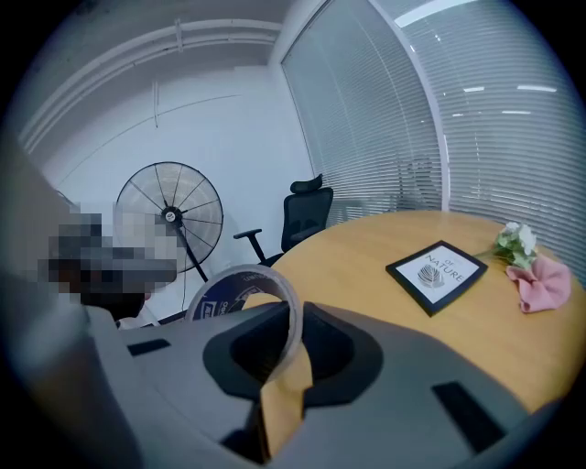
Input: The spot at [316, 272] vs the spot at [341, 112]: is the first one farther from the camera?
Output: Nope
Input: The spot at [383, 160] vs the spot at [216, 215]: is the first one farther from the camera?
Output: Nope
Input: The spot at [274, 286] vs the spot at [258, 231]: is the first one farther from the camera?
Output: Nope
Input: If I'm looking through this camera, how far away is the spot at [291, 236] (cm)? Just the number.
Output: 64.1
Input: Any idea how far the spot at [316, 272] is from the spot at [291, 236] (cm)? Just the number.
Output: 30.0
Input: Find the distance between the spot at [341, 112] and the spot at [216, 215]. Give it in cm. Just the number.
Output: 115.8
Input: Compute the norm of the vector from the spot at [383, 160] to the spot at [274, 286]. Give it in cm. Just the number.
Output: 92.7
